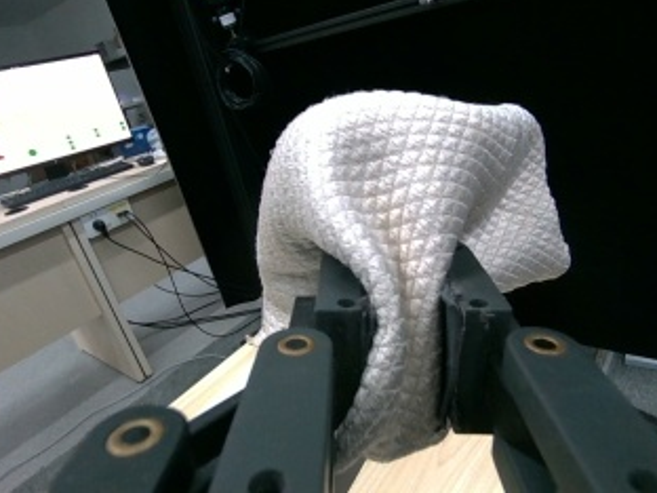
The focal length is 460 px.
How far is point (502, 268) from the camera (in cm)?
12.7
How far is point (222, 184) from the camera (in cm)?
154.4
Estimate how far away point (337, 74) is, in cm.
123.1
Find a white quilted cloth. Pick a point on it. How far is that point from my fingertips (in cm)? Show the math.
Where the fingertips would meet: pixel (397, 267), depth ≈ 11.2 cm
White quilted cloth: pixel (405, 209), depth ≈ 9.2 cm
Forward = object depth − fingertip depth = 9.2 − 11.2 = -2.0 cm
Right of the fingertips ≈ 0.0 cm
Down from the fingertips ≈ -1.3 cm
Straight-line distance = √(forward² + right² + down²) = √((-2.0)² + 0.0² + (-1.3)²) = 2.4 cm
